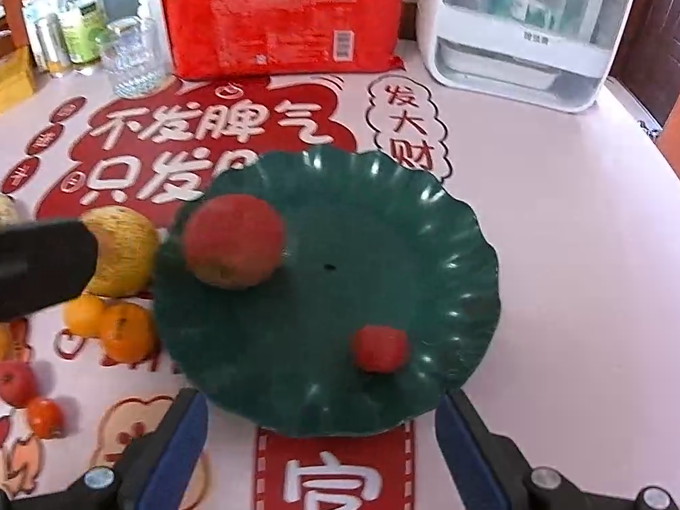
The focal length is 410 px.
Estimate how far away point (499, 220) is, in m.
0.338
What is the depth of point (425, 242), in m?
0.301
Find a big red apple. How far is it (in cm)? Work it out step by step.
Position in the image: (233, 239)
Endpoints: (179, 238), (285, 244)
Span in pixels = sqrt((285 - 179)**2 + (244 - 238)**2) = 106 px
Actual span ~ 6.8 cm
Depth = focal length * actual span / span in pixels = 410 * 6.8 / 106 = 26.3 cm
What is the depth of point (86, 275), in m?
0.084
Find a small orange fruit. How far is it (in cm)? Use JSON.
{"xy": [44, 416], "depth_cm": 21.2}
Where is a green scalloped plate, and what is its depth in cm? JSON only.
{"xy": [388, 212], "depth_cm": 32.0}
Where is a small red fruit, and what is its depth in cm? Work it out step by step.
Position in the image: (379, 349)
Endpoints: (350, 349), (409, 349)
Span in pixels = 409 - 350 = 59 px
Actual span ~ 3.5 cm
Depth = focal length * actual span / span in pixels = 410 * 3.5 / 59 = 24.3 cm
